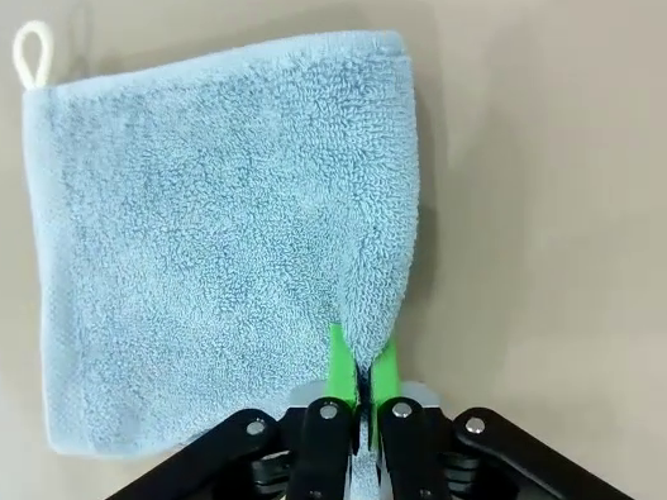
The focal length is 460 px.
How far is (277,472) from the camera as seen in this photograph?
0.321 ft

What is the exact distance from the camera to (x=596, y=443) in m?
0.162

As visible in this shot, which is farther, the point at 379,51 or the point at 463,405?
the point at 463,405

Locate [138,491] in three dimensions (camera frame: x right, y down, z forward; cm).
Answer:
(-4.2, 5.2, 8.3)

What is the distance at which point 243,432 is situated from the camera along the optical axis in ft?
0.330

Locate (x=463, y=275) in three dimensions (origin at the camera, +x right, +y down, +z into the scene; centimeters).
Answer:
(4.6, 0.9, 15.8)

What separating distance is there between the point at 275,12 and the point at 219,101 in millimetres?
44

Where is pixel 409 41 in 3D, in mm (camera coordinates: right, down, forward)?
(25, -70, 141)

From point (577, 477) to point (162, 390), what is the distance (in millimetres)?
149

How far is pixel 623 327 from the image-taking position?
0.147 metres

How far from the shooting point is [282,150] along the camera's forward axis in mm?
135

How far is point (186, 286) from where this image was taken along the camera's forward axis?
0.158m

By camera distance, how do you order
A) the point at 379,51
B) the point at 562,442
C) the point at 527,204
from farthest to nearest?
the point at 562,442 > the point at 527,204 > the point at 379,51

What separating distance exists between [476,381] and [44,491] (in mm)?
370

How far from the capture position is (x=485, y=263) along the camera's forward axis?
0.155 metres

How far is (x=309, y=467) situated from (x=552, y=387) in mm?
116

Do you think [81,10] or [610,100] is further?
[81,10]

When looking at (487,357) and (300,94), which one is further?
(487,357)

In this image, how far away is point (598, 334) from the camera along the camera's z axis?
0.493 feet

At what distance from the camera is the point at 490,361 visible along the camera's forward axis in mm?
164

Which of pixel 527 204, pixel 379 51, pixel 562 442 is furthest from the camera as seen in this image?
pixel 562 442

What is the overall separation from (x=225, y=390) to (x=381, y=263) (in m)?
0.081

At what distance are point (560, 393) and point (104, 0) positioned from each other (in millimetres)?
255
